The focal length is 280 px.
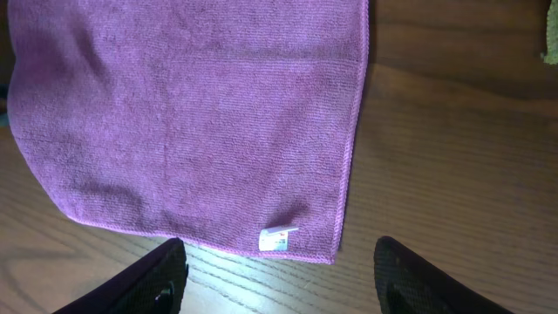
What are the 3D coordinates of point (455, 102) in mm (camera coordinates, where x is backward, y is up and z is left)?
(-173, 33, -110)

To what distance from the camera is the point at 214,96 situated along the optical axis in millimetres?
206

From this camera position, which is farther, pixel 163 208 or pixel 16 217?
pixel 16 217

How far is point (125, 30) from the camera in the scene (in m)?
0.218

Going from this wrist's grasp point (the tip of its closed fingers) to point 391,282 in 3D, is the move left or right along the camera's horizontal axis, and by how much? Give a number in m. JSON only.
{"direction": "right", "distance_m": 0.034}

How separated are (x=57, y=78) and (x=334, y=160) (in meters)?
0.237

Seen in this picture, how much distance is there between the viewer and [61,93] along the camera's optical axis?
0.235 m

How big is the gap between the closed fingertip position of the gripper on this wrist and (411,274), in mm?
42

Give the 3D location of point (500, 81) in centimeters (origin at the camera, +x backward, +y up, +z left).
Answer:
(-16.7, 4.4, -13.4)

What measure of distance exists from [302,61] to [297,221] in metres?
0.110

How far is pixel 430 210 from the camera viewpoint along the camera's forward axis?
7.10 inches

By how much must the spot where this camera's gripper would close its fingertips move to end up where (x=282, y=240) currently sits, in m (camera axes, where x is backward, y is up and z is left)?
(-0.104, -0.025, -0.004)

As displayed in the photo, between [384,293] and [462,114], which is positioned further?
[462,114]

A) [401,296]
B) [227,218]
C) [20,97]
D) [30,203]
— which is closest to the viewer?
[401,296]

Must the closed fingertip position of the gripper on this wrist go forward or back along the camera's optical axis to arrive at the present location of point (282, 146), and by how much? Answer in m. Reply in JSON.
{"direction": "forward", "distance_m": 0.103}

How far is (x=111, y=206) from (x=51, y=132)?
0.087 m

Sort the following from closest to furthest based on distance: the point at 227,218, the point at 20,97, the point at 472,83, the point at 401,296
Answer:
1. the point at 401,296
2. the point at 472,83
3. the point at 227,218
4. the point at 20,97

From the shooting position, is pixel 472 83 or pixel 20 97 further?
pixel 20 97

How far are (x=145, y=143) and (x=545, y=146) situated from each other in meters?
0.265

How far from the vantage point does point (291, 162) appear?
19.7 centimetres

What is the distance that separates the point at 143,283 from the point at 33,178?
26.4 cm

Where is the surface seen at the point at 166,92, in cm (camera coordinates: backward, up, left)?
(-21.4, 4.8, 8.4)

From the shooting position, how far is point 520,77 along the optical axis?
164mm

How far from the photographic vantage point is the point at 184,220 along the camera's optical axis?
21.2 cm

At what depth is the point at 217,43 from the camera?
0.667 feet

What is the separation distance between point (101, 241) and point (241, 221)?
0.134m

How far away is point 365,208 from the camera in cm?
18.9
